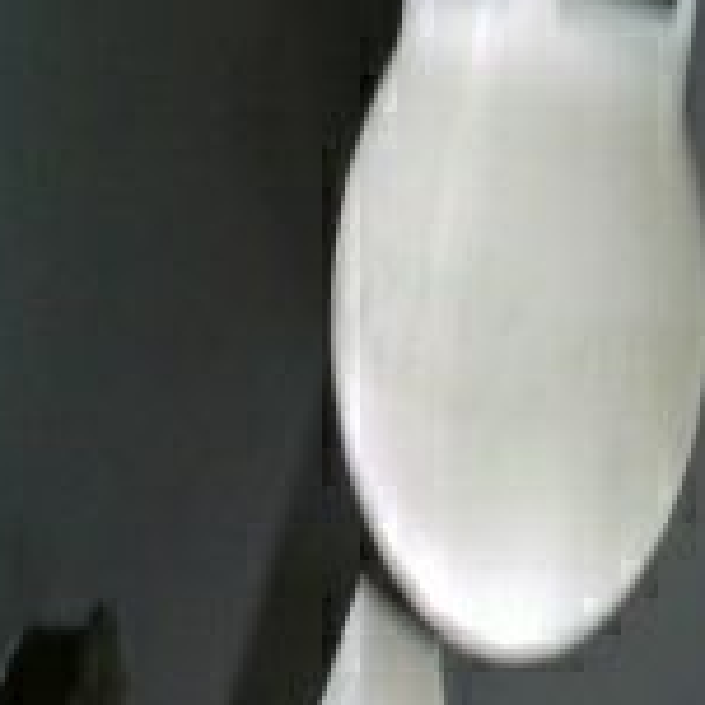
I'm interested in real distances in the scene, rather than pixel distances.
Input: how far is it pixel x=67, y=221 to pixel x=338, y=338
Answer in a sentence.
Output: The actual distance between pixel x=67, y=221 and pixel x=338, y=338 is close to 6.7 cm.
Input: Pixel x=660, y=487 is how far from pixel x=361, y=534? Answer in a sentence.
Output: A string stretched from pixel x=361, y=534 to pixel x=660, y=487 would measure 7.7 cm.
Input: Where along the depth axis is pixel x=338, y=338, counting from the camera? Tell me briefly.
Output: Pixel x=338, y=338 has a depth from the camera of 11.8 cm.
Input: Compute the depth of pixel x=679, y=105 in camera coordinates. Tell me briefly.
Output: The distance between the lens and pixel x=679, y=105 is 10.4 cm.
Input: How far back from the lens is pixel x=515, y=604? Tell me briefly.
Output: Pixel x=515, y=604 is at a depth of 10.6 cm.
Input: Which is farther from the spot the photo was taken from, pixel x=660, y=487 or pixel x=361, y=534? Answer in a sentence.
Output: Out of pixel x=660, y=487 and pixel x=361, y=534, the one further from the camera is pixel x=361, y=534.
